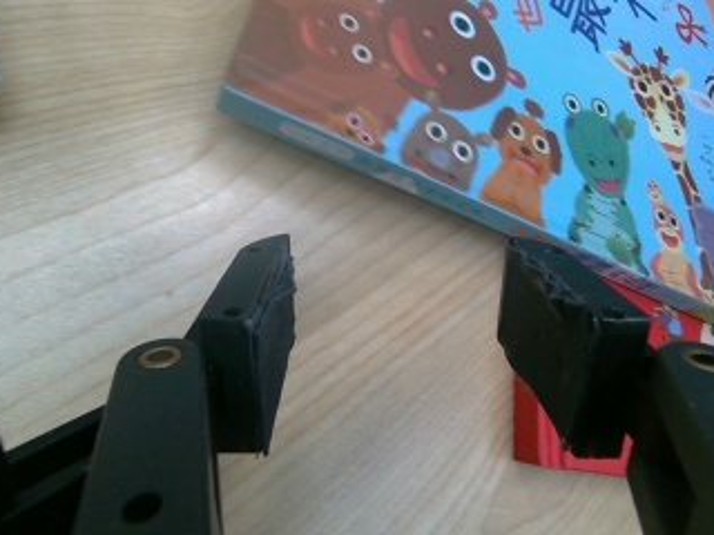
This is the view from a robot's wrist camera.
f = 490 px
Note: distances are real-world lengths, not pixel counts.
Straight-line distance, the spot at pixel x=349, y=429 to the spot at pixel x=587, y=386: 69 mm.
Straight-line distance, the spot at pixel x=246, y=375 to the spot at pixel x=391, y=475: 73 mm.
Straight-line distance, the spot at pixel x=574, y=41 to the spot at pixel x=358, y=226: 114 mm.
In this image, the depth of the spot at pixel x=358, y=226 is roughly 142 mm.
